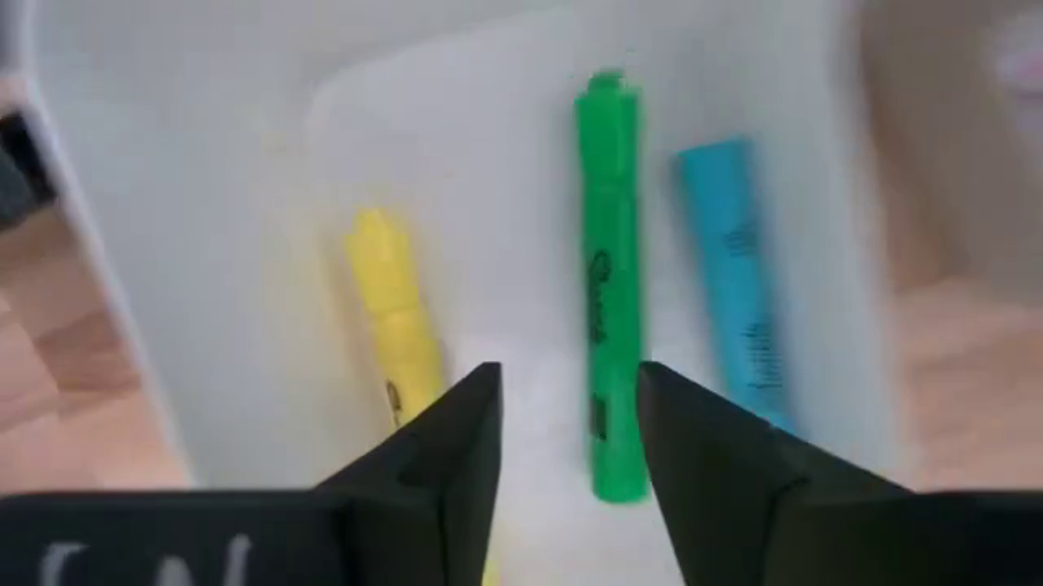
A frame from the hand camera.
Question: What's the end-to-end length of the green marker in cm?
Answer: 12.2 cm.

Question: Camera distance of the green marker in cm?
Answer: 14.4 cm.

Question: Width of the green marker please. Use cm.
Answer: 1.5 cm.

